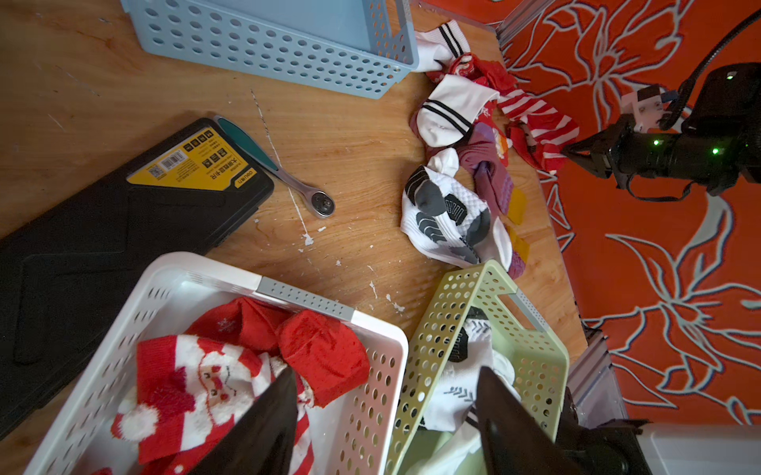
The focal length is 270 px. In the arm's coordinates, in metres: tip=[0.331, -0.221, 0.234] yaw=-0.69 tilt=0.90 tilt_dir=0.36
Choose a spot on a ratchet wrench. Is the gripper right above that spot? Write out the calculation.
Ratchet wrench: pixel (322, 204)
Going straight down, the gripper lands at: (287, 341)
Gap right in the image ≈ 0.034 m
Gap up in the image ≈ 0.133 m
Image right, in the arm's axes = (cos(yaw), sin(yaw)) = (cos(-0.69), sin(-0.69)) = (0.771, -0.637)
Image up, in the arm's axes = (-sin(yaw), cos(yaw)) = (0.637, 0.771)
Move = gap right × image right + gap up × image up = 0.034 × (0.771, -0.637) + 0.133 × (0.637, 0.771) = (0.111, 0.081) m
Target = tip + move = (0.331, -0.221) + (0.111, 0.081) = (0.442, -0.140) m
Distance to move = √(0.111² + 0.081²) = 0.137 m
Lined up (within 0.02 m)? 0.137 ≥ 0.02, so no
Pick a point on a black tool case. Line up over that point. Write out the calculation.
Black tool case: pixel (123, 205)
Going straight down, the gripper lands at: (287, 341)
Gap right in the image ≈ -0.126 m
Gap up in the image ≈ 0.098 m
Image right, in the arm's axes = (cos(yaw), sin(yaw)) = (cos(-0.69), sin(-0.69)) = (0.771, -0.637)
Image up, in the arm's axes = (-sin(yaw), cos(yaw)) = (0.637, 0.771)
Move = gap right × image right + gap up × image up = -0.126 × (0.771, -0.637) + 0.098 × (0.637, 0.771) = (-0.035, 0.156) m
Target = tip + move = (0.331, -0.221) + (-0.035, 0.156) = (0.296, -0.065) m
Distance to move = √((-0.035)² + 0.156²) = 0.160 m
Already lined up (within 0.02 m)? 0.160 ≥ 0.02, so no
